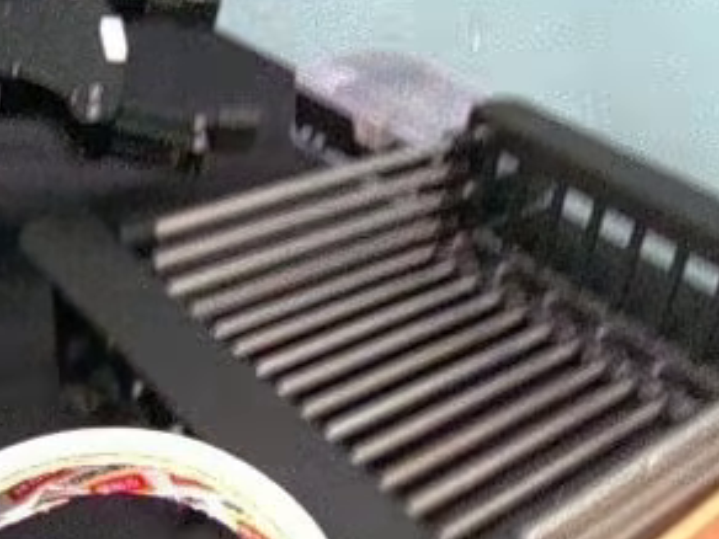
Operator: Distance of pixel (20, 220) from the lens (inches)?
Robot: 20.5
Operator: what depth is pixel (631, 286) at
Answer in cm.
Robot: 46.8
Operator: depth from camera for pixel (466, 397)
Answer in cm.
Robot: 41.3
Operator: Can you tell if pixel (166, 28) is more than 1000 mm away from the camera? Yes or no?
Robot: No
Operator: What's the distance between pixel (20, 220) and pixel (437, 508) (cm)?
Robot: 29.0
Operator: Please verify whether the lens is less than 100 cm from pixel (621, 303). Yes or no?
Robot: Yes
